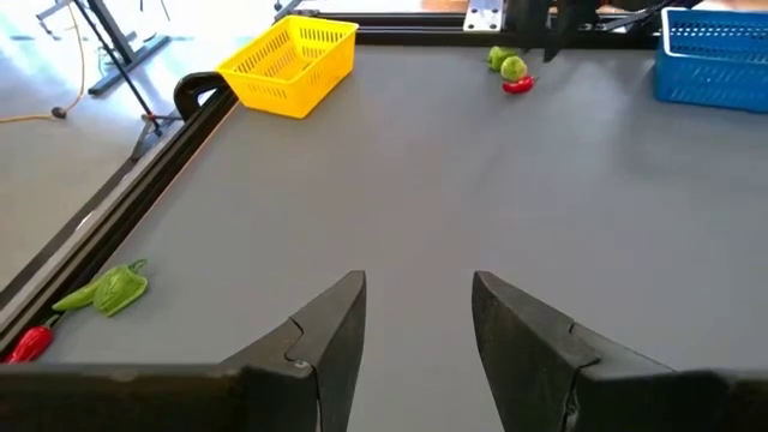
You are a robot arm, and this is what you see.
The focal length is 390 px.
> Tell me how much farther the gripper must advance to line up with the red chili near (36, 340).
13.4 cm
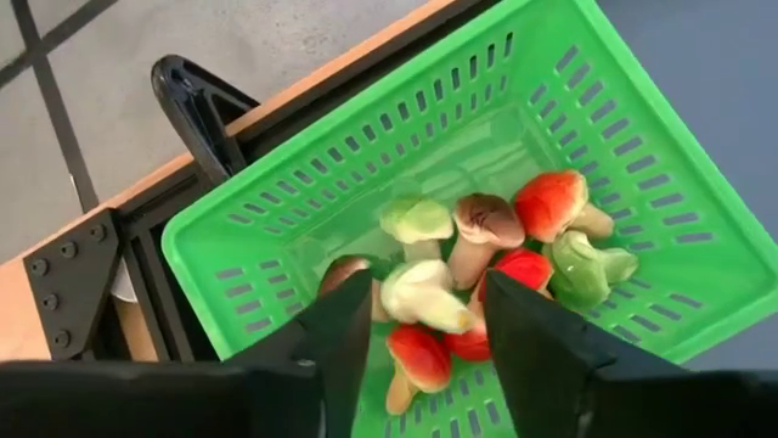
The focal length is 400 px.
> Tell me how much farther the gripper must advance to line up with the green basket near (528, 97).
7.2 cm
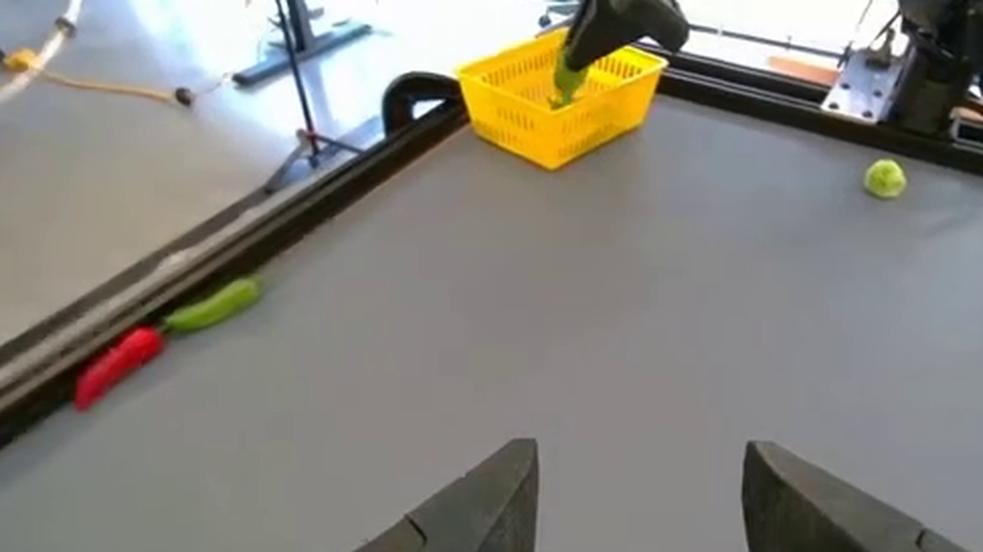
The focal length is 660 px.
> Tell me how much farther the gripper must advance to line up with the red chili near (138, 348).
23.4 cm
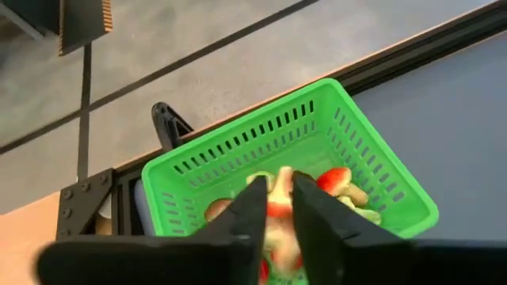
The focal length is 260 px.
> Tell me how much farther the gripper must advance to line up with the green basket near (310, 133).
11.5 cm
